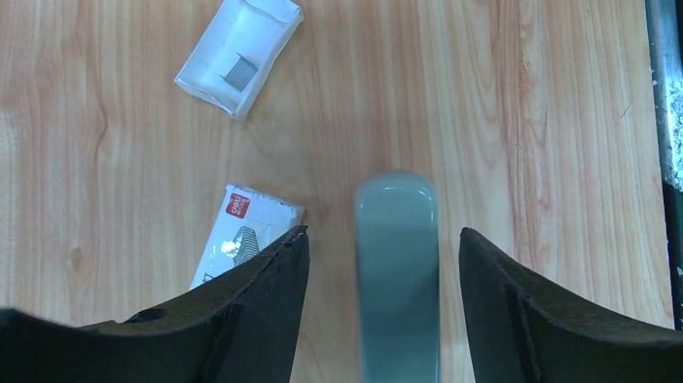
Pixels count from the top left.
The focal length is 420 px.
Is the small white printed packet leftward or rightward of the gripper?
Left.
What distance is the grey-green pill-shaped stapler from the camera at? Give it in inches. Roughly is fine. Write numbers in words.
Five inches.
